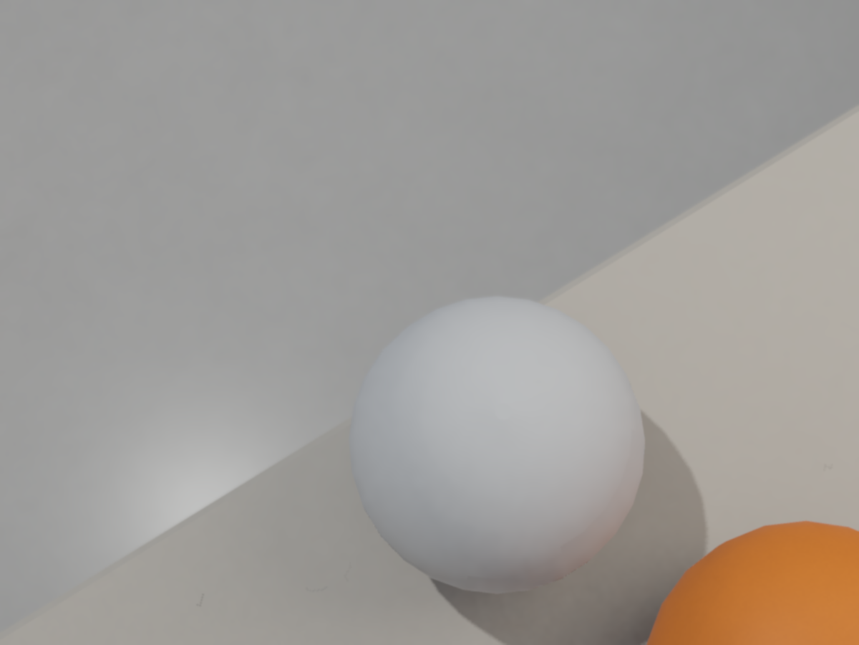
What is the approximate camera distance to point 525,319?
0.28 metres

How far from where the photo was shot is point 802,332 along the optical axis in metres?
0.34

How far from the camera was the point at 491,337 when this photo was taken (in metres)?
0.28

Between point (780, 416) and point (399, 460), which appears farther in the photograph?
point (780, 416)

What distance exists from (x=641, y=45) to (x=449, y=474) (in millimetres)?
997

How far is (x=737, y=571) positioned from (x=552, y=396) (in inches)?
2.08

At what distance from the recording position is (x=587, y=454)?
0.27 m

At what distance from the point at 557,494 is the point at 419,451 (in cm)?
3.0

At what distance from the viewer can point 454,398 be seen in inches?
10.59

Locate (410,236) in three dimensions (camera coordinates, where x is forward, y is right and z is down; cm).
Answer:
(115.2, -1.7, -7.5)

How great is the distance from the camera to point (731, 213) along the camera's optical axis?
1.148ft

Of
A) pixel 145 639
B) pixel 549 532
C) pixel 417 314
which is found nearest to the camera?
pixel 549 532

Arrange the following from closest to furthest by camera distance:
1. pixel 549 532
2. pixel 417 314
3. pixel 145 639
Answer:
pixel 549 532, pixel 145 639, pixel 417 314

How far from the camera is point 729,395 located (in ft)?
1.10

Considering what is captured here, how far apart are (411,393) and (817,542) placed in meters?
0.09

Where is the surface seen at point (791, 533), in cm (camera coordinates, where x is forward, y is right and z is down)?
(27.8, 7.7, 4.5)

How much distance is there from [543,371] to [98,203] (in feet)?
3.12

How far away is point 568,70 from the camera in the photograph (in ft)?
3.93

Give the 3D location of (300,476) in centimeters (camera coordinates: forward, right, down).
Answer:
(33.0, -3.3, 3.9)

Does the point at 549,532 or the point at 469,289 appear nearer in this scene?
the point at 549,532

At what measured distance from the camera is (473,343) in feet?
0.90

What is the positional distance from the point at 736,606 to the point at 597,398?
0.165 ft
